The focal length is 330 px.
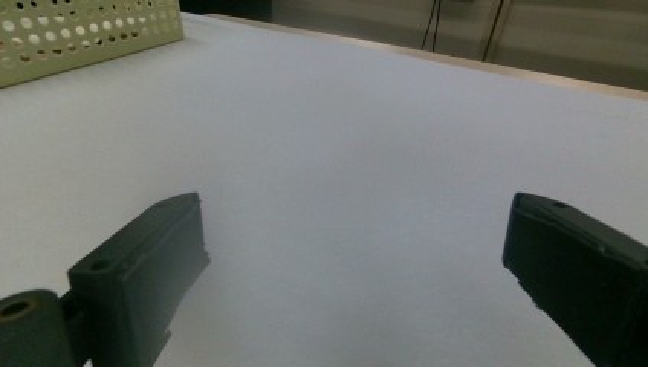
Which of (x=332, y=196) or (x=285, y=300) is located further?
(x=332, y=196)

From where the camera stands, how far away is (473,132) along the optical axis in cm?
27.6

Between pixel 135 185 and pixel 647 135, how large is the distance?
39.9 centimetres

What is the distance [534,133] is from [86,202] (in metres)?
0.335

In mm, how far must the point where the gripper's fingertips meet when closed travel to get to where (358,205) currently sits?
94

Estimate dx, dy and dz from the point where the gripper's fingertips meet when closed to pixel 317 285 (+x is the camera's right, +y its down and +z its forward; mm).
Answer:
(-12, 43, 48)

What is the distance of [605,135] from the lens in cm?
27.5

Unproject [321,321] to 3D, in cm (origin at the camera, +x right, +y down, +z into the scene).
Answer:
(-0.1, 6.1, 14.6)

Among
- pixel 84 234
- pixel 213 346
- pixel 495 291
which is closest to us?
pixel 213 346

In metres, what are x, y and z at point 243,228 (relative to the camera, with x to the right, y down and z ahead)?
(-0.045, 0.026, 0.189)

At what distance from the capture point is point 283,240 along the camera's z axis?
0.598 ft

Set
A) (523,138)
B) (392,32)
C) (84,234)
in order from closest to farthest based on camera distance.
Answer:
(84,234) < (523,138) < (392,32)

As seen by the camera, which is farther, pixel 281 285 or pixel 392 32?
pixel 392 32

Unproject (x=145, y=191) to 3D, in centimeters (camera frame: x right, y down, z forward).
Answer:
(-11.4, 0.6, 21.3)

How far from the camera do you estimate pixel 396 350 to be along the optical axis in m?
0.136

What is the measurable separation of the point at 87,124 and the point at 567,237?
333mm

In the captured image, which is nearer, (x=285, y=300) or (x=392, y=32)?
(x=285, y=300)

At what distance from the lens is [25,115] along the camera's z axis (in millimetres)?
290

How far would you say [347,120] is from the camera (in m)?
0.290

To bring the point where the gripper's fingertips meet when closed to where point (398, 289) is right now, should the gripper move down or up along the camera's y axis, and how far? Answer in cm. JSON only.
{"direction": "down", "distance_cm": 4.5}

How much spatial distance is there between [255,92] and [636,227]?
1.014 ft

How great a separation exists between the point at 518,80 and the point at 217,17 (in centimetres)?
52.1

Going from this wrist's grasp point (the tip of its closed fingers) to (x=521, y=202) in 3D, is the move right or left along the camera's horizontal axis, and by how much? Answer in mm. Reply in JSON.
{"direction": "right", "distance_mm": 43}

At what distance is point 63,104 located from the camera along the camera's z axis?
30.7 centimetres

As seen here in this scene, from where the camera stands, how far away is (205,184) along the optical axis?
0.219 meters

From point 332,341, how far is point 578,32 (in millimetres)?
1510

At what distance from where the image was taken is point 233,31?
20.09 inches
